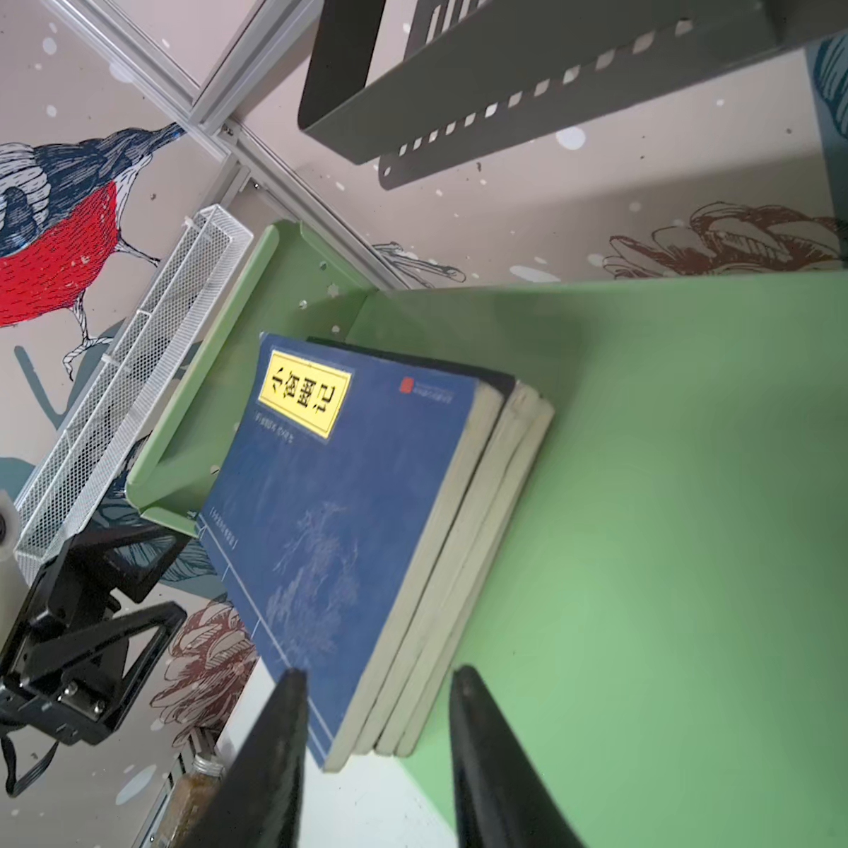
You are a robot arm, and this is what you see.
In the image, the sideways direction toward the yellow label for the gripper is left.
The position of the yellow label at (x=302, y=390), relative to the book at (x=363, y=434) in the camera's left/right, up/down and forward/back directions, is 0.033 meters left, 0.020 meters up and 0.052 meters forward.
